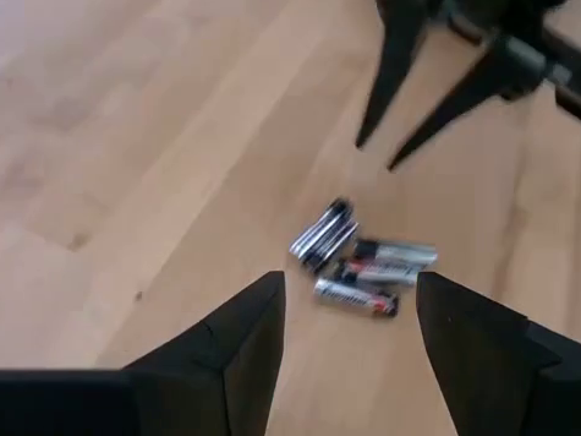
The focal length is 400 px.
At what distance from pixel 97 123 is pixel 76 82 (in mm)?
45

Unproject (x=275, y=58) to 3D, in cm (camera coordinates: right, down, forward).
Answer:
(-1.2, -13.4, 33.6)

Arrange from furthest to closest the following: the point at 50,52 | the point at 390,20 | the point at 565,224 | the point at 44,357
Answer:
1. the point at 50,52
2. the point at 565,224
3. the point at 44,357
4. the point at 390,20

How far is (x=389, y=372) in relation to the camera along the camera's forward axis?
0.217 meters

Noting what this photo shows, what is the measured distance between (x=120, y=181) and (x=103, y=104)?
0.235ft

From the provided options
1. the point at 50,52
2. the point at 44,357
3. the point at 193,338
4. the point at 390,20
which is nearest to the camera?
the point at 193,338

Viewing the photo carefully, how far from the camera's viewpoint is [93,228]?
251 millimetres

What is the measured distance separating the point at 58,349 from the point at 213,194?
4.81 inches

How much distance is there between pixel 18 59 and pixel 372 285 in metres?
0.312

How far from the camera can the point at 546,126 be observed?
1.045ft

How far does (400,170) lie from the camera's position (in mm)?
286

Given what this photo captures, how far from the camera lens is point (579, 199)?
28.3cm

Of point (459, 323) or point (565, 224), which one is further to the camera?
point (565, 224)

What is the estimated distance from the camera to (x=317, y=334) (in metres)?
0.226

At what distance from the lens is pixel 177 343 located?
6.7 centimetres

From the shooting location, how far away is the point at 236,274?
0.241 meters

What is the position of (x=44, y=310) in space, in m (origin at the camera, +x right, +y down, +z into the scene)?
(-0.133, 0.050, 0.225)

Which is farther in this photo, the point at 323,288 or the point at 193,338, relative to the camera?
the point at 323,288

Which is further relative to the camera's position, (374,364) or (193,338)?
(374,364)

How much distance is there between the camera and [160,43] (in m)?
0.336

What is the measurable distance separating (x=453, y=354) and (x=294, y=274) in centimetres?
15.9

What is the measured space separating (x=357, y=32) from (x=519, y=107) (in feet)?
0.520

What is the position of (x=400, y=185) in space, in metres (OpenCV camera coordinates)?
(0.079, -0.023, 0.280)
